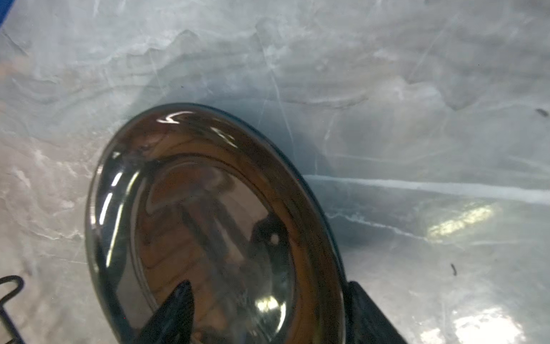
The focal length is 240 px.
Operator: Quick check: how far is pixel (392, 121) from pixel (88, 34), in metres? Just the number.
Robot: 0.188
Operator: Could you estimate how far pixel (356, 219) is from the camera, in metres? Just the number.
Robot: 0.111
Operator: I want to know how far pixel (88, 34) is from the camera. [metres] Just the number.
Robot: 0.149
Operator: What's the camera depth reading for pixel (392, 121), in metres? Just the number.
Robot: 0.100
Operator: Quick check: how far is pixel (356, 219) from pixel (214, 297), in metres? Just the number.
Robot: 0.083
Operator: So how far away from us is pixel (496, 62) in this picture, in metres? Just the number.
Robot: 0.085
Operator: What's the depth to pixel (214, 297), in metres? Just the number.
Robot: 0.131
